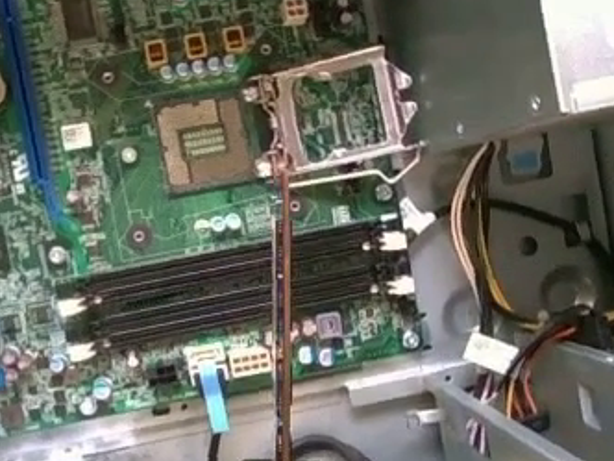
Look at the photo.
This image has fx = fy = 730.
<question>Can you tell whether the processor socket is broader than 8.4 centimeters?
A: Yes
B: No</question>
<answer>B</answer>
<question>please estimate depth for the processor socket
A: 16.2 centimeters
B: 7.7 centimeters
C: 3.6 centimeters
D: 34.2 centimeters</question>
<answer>D</answer>
